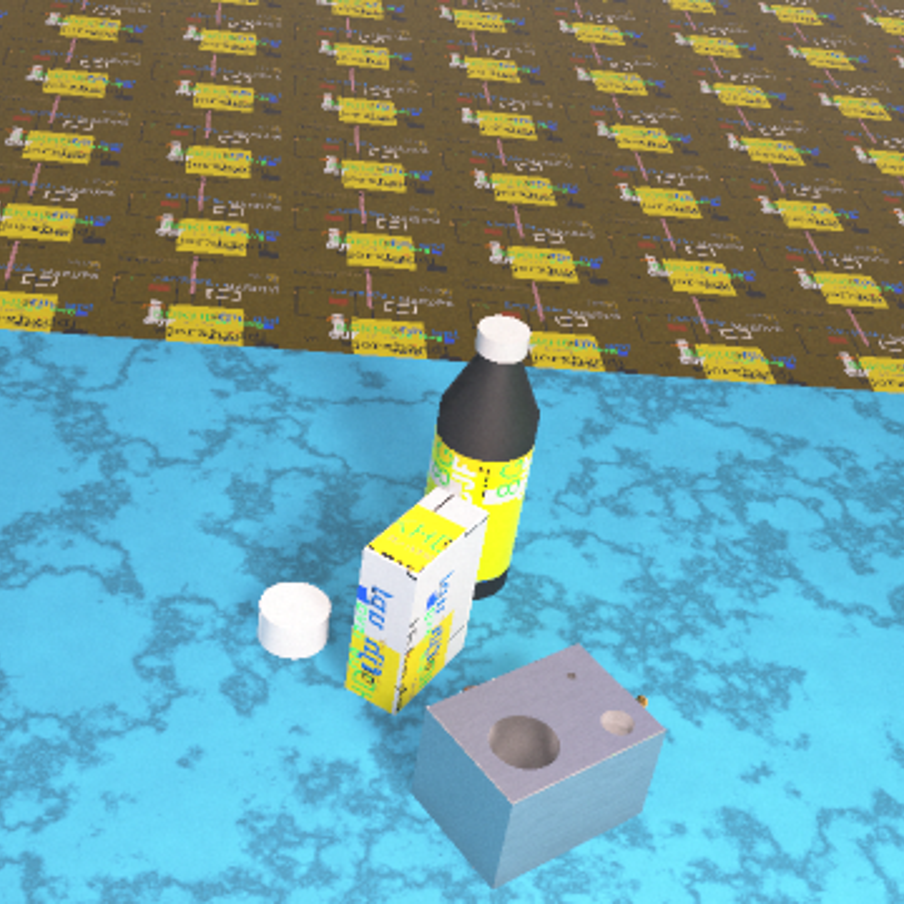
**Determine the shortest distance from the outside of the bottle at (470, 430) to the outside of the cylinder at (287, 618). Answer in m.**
0.075 m

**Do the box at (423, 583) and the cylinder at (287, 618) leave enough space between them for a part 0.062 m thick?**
No

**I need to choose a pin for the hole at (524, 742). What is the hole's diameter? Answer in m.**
0.037 m

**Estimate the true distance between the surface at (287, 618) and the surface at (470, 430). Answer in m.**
0.151 m

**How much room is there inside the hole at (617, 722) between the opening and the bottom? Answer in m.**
0.010 m

